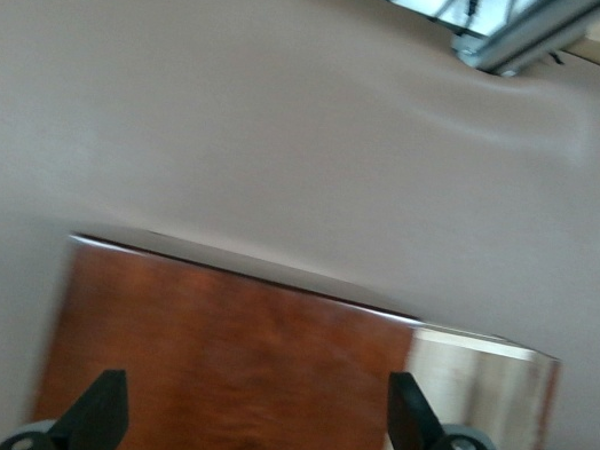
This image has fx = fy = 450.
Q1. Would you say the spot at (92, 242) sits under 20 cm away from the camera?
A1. Nope.

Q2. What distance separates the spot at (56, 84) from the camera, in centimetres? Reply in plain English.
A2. The spot at (56, 84) is at a depth of 50.0 cm.

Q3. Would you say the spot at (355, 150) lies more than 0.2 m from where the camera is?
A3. Yep.

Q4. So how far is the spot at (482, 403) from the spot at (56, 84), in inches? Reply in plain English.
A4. Taking depth into account, the spot at (482, 403) and the spot at (56, 84) are 22.4 in apart.

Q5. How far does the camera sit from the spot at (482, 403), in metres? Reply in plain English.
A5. The spot at (482, 403) has a depth from the camera of 0.424 m.

